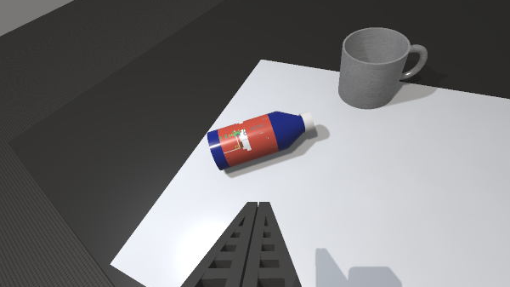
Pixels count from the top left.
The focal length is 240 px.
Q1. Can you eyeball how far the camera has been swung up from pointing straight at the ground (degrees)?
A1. 40

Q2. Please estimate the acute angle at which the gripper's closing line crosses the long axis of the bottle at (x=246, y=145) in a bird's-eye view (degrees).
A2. 17

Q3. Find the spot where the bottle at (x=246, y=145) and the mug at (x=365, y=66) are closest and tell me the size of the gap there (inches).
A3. 3

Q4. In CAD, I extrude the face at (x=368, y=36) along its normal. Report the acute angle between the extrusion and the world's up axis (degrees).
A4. 90

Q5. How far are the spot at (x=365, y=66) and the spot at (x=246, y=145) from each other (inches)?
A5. 8

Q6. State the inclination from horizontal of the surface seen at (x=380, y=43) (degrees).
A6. 90

